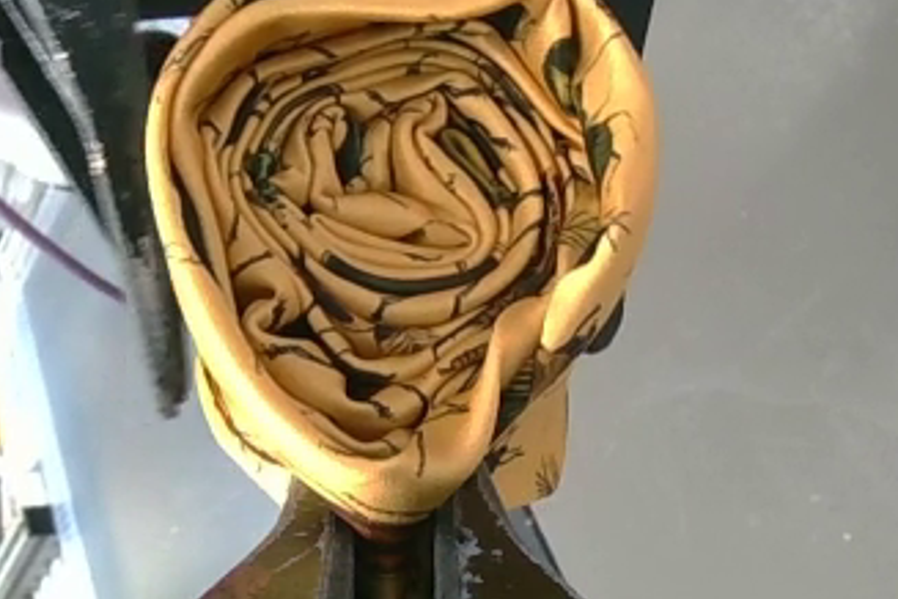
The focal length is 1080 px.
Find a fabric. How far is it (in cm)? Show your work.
Position in the image: (407, 136)
Edges: (167, 260), (654, 175)
Span in the image = √((654 − 167)² + (260 − 175)²) = 494 px
True span ≈ 5.6 cm
Depth = focal length × true span / span in the image = 1080 × 5.6 / 494 = 12.2 cm
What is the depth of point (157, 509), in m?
0.79
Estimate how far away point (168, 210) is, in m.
0.12
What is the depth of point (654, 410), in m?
0.44
